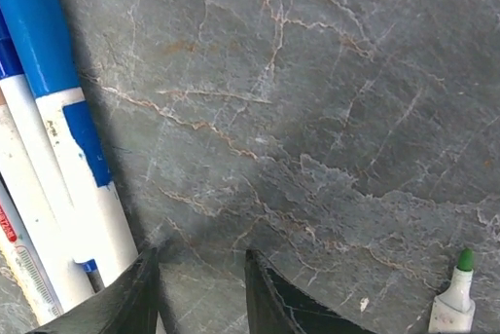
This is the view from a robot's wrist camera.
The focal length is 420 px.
As far as I can tell, the green-tipped pen at 458,289 is 13.9 centimetres from the camera.
Taken left-right from the claw, the green-tipped pen at 458,289 is located 8.5 centimetres right.
